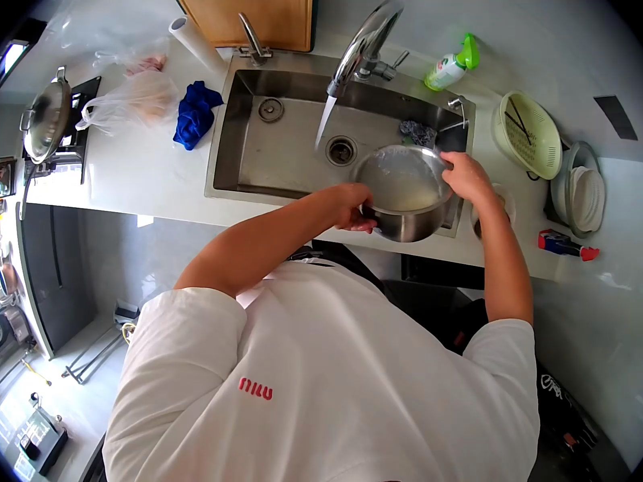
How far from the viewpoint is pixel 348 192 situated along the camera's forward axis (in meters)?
0.423

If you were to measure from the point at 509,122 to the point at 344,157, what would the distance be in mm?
625

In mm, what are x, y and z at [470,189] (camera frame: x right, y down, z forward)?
(263, -94, 373)

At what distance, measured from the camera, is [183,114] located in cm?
54.2

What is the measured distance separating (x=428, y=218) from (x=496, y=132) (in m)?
0.422

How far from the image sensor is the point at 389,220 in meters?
0.520

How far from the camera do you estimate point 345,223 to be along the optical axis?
455mm

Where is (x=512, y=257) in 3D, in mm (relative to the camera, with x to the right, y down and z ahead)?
(306, 22, 307)

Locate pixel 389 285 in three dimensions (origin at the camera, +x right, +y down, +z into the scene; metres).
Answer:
(0.431, 0.280, 1.499)

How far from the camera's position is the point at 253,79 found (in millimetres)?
681

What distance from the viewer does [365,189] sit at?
1.493ft

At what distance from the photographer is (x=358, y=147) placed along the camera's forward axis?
2.701 ft

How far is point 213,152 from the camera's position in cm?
59.7

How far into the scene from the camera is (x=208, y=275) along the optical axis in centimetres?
27.8

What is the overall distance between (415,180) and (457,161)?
157mm

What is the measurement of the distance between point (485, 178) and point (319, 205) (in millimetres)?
303

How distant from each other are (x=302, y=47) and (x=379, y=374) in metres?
0.707

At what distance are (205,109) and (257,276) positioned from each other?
0.501 meters
